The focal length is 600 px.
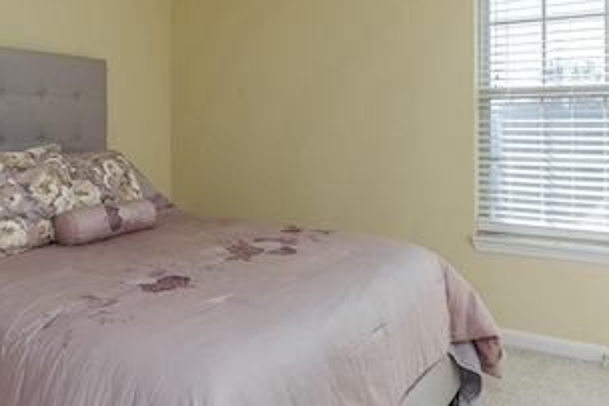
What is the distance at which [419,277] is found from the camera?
2.21 metres

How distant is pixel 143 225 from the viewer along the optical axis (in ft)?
8.31

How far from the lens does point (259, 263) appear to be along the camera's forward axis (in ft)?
6.81

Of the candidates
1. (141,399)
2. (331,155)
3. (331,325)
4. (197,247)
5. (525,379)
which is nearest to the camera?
(141,399)

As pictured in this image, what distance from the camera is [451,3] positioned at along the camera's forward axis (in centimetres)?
314

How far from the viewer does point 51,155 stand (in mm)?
2514

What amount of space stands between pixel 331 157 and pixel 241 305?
2070 millimetres

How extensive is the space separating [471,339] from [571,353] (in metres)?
0.95

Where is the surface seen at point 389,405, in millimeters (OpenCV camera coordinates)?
(234, 569, 1840)

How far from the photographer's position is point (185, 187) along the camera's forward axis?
417cm

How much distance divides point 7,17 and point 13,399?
2.30 meters

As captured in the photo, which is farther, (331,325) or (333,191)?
(333,191)

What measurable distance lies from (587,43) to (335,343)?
214cm

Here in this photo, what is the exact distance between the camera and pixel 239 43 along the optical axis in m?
3.79

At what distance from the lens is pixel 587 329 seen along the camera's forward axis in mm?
3114

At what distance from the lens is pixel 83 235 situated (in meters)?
2.25

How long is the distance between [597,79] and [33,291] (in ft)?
8.59

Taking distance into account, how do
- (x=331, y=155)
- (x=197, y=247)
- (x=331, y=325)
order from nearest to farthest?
(x=331, y=325), (x=197, y=247), (x=331, y=155)

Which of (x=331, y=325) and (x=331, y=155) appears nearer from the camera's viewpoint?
(x=331, y=325)

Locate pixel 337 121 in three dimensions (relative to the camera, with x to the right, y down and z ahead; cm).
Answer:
(19, -50, 355)

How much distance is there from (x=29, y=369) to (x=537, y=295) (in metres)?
2.54

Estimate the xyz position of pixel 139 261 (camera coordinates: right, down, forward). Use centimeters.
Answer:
(-58, 20, 208)

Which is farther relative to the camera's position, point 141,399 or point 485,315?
point 485,315
